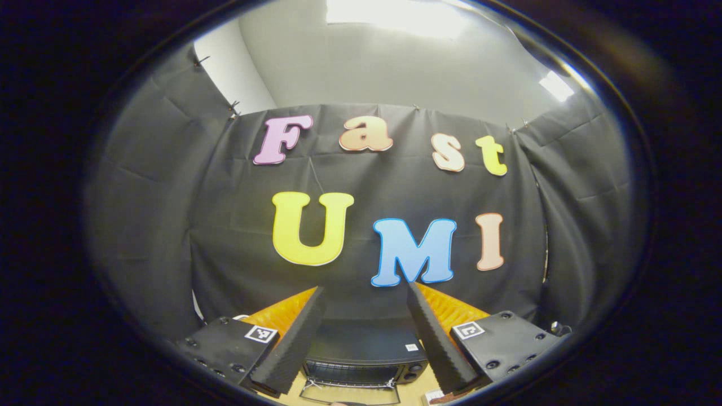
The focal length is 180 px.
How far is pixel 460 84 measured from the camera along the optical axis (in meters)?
1.41

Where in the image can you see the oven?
[364, 352]

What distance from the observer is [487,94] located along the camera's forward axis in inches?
54.26

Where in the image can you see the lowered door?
(350,392)

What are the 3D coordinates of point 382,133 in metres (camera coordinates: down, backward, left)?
(-0.404, -0.811, -0.104)

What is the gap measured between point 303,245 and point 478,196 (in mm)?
835

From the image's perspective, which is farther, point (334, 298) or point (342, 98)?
point (342, 98)

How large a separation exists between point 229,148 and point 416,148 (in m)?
1.03

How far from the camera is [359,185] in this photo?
75.0cm

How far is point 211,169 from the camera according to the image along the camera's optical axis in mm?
744

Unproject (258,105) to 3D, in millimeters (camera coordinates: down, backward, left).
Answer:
(-1410, -1630, 1266)

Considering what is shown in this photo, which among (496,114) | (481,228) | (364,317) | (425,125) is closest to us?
(364,317)

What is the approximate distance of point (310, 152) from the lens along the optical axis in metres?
0.79

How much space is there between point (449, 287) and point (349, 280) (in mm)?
430

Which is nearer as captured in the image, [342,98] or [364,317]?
[364,317]

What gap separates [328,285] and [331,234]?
0.23 m

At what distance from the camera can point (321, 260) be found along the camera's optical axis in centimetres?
65.9

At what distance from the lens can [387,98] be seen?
6.141ft

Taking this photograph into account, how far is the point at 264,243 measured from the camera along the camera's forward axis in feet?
2.21
